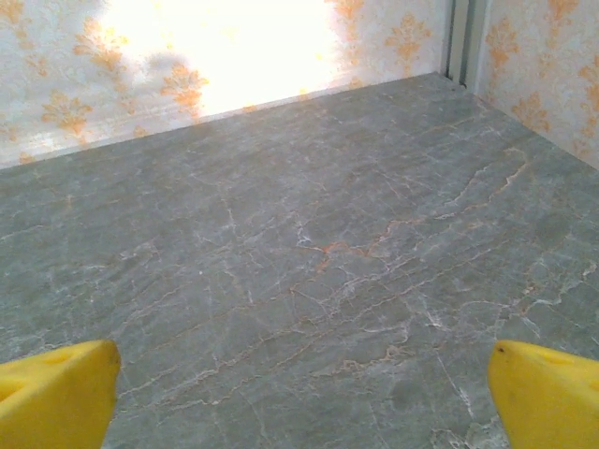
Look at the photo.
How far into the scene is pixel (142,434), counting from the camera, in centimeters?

About 16.9 centimeters from the camera.

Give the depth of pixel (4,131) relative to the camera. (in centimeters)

Approximately 42.8 centimeters.

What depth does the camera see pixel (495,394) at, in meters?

Estimated at 0.092 meters.

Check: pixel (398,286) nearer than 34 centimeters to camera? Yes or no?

Yes

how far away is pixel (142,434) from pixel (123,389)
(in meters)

Somewhere around 0.029 meters.

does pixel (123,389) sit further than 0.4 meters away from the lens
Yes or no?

No

